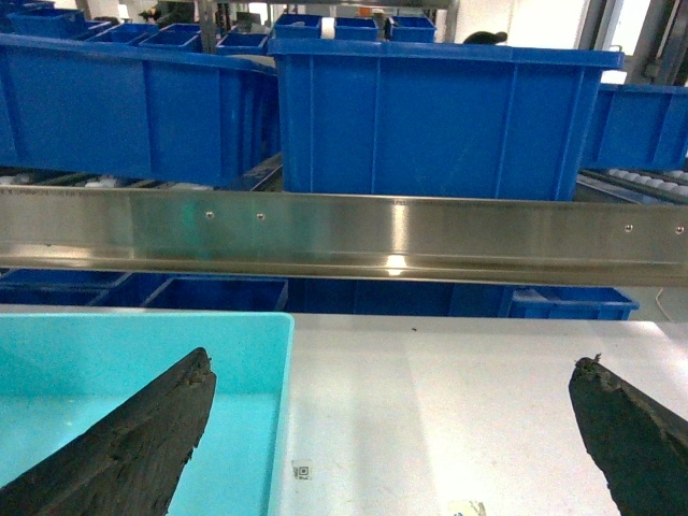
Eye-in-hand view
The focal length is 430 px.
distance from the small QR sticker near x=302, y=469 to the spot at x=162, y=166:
451 mm.
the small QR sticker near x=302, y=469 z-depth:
375 mm.
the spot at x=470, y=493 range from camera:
362 mm.
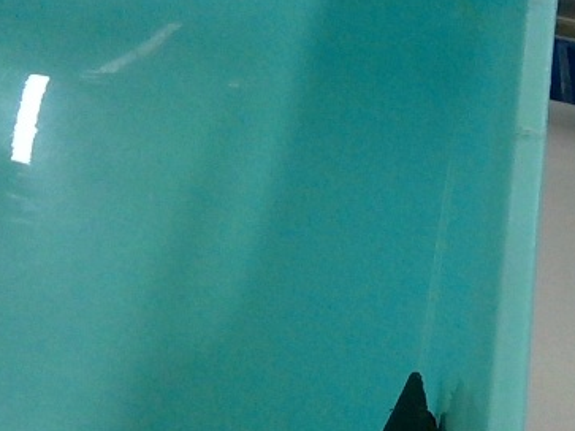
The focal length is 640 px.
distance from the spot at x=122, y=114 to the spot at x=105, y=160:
15 mm.
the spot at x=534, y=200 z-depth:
68 mm.
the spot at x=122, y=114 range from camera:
196 mm.
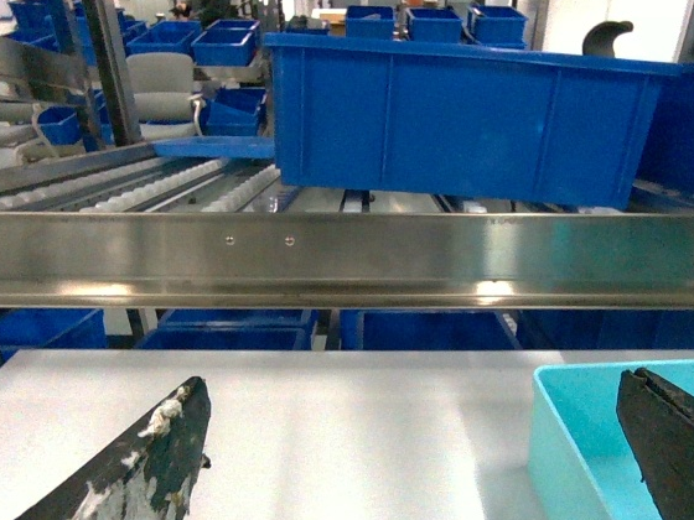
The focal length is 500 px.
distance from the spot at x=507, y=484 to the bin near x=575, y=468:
109 mm.
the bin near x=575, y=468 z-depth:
300 mm.
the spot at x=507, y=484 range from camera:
394 mm.
